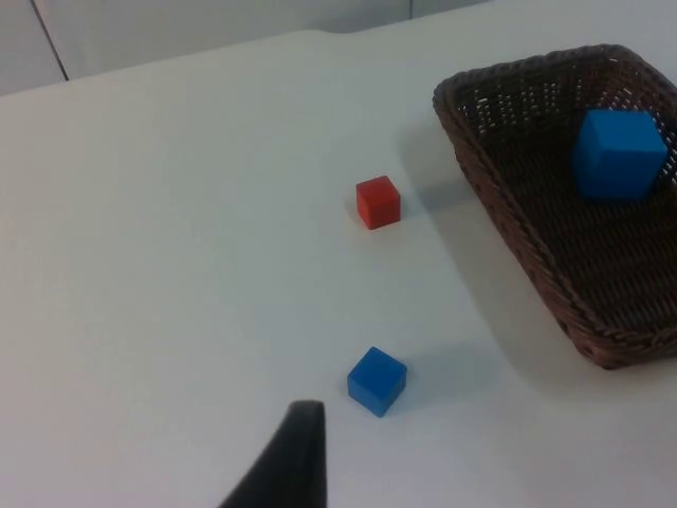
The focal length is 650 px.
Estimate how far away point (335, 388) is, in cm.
44.6
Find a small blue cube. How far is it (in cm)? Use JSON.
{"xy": [619, 156], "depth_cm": 48.8}
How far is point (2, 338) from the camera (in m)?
0.49
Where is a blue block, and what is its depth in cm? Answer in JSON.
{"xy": [377, 380], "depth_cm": 41.8}
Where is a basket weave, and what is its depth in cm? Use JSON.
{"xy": [598, 259], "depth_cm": 49.4}
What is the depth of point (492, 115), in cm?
57.0
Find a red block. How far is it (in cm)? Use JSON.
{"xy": [377, 195], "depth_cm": 52.5}
